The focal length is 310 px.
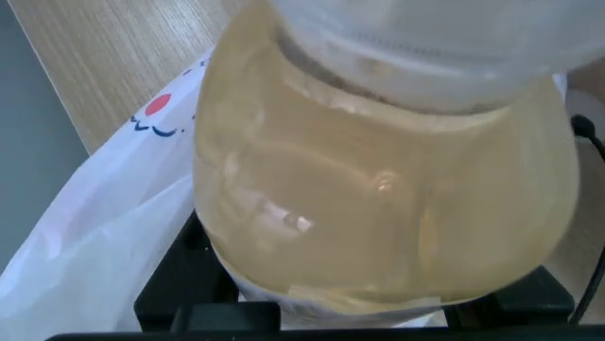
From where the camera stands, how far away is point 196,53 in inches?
12.47

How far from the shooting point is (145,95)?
0.29m

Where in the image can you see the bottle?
[378,189]
